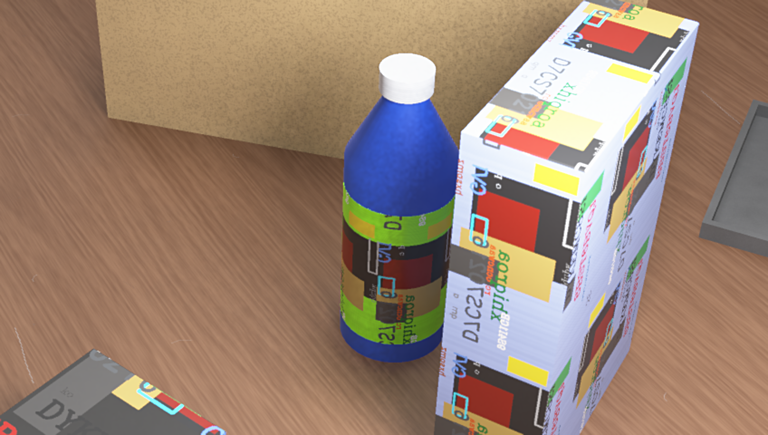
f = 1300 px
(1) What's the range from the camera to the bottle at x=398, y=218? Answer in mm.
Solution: 718
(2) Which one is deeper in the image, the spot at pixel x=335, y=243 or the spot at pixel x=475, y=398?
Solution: spot at pixel x=335, y=243
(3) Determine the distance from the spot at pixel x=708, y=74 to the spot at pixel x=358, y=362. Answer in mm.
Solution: 449
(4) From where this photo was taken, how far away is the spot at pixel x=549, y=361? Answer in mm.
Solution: 623
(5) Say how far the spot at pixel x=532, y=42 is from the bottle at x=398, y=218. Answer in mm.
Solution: 202
